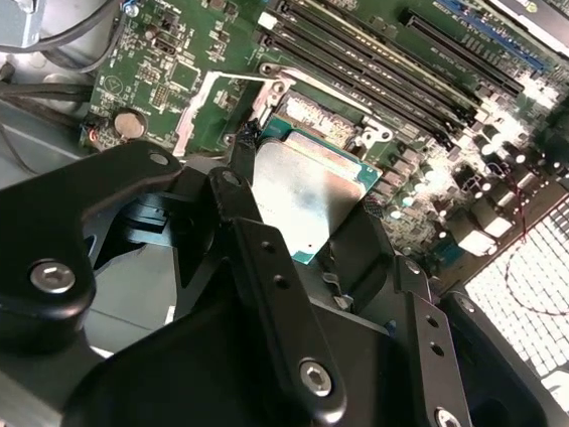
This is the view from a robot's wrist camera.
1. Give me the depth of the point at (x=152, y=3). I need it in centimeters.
about 23.0 cm
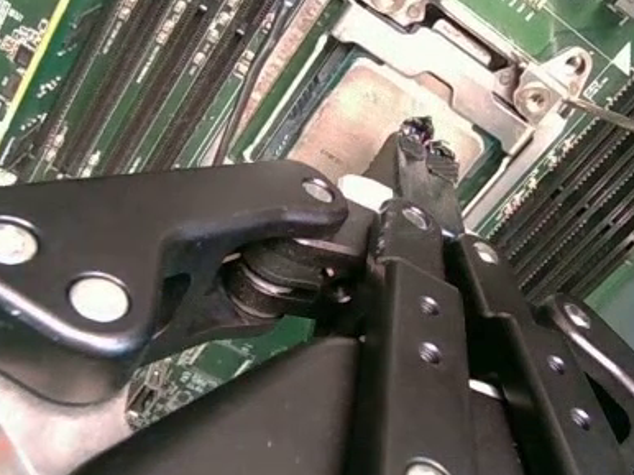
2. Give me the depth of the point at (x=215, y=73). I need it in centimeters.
about 16.4 cm
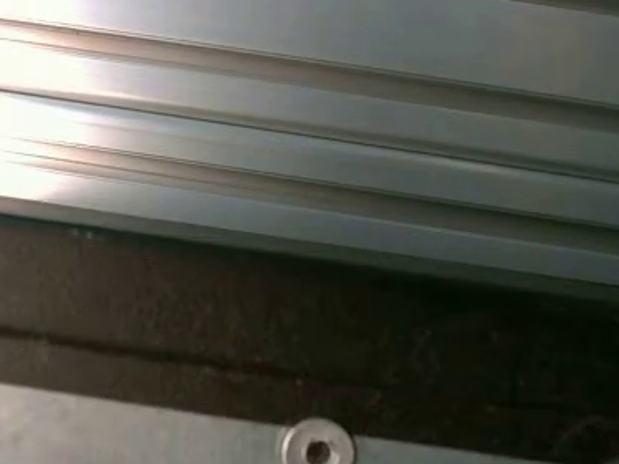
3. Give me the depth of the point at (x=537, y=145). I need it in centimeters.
about 22.8 cm
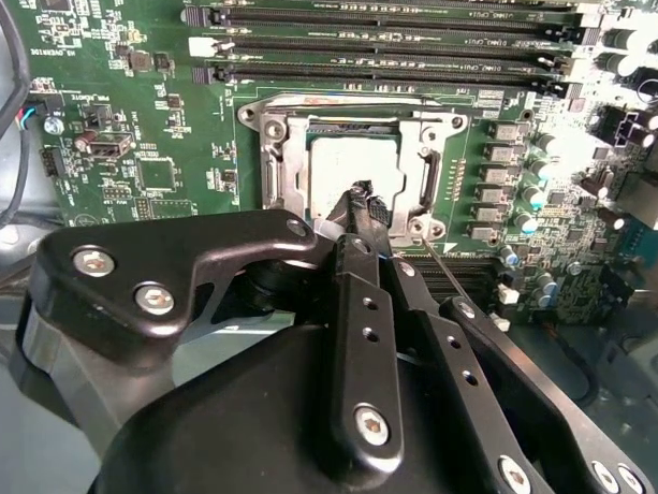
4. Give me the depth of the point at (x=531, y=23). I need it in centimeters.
about 16.9 cm
